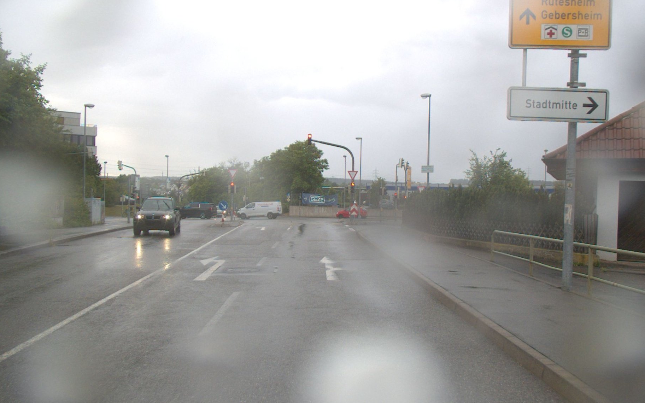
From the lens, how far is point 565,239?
47.2 ft

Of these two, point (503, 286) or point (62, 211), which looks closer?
point (503, 286)

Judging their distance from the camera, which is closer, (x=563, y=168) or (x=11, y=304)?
(x=11, y=304)

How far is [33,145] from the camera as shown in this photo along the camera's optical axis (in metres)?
31.8

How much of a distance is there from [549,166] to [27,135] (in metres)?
24.6

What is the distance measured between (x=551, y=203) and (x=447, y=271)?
16.3 ft

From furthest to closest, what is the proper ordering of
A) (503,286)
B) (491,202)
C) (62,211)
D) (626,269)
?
(62,211)
(491,202)
(626,269)
(503,286)

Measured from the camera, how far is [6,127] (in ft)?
88.7

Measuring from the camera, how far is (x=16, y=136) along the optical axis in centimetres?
2728

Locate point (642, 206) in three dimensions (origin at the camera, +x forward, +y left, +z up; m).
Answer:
(15.47, -8.74, -0.14)

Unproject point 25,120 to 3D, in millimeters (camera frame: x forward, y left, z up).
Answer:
(27135, 14020, 3655)

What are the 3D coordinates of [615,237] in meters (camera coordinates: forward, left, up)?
(15.55, -8.03, -0.93)

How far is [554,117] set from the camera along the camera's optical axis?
8925 mm

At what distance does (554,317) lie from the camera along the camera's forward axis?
6.91 metres

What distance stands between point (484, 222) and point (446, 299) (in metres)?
8.96

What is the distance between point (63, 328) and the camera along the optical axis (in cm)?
694

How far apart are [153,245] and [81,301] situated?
17.3 m

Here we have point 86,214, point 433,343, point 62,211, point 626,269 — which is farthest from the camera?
point 86,214

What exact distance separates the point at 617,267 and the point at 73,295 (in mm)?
12721

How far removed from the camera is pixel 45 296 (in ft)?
29.4

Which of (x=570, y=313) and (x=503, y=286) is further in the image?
(x=503, y=286)

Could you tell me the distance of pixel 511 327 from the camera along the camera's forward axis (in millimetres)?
6455

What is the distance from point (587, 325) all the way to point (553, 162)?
10310 mm
